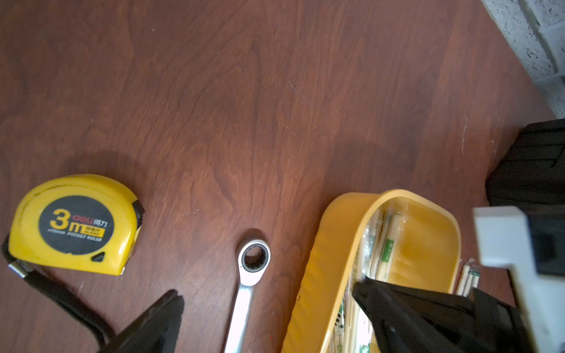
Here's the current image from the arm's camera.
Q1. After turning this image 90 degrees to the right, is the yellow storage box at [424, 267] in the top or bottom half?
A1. Bottom.

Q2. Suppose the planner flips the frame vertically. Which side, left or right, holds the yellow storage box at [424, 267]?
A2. Right.

